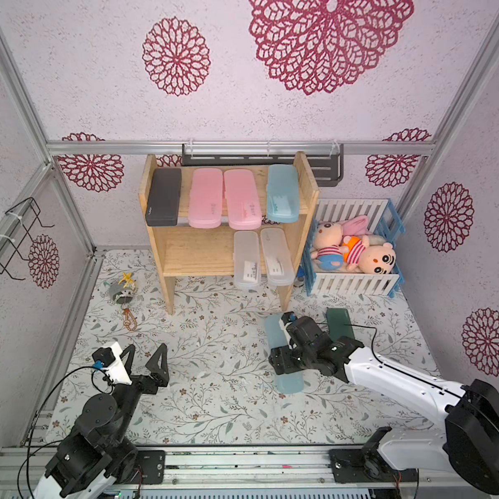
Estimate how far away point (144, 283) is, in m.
1.130
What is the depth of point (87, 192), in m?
1.084
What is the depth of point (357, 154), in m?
1.005
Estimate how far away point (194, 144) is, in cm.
94.3
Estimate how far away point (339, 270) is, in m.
1.083
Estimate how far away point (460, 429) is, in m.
0.418
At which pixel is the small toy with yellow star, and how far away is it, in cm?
(124, 292), 102.7 cm
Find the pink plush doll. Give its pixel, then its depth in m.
(329, 237), 1.064 m
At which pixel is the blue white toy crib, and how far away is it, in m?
(384, 220), 1.167 m
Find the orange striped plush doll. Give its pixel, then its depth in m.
(370, 253), 1.027 m
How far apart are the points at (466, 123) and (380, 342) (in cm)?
67.1
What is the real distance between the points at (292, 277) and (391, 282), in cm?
41.6
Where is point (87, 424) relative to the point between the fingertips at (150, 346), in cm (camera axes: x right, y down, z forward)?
-5.7, 8.3, -20.5
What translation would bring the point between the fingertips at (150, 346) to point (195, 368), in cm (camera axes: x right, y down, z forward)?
8.7, 11.0, 20.3
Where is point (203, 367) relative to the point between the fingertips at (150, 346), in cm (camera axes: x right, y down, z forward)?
11.1, 10.9, 20.6
